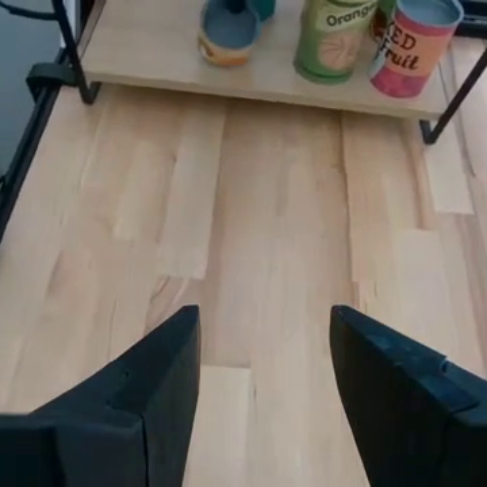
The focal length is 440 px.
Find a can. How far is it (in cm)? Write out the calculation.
Location: (420, 29)
Edge pixels: (386, 30), (439, 56)
Apparent size = sqrt((439 - 386)**2 + (56 - 30)**2) = 59 px
Real size ~ 6.0 cm
Depth = focal length * real size / apparent size = 440 * 6.0 / 59 = 44.7 cm
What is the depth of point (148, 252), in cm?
41.8
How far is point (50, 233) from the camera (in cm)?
42.2
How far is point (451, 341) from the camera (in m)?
0.391
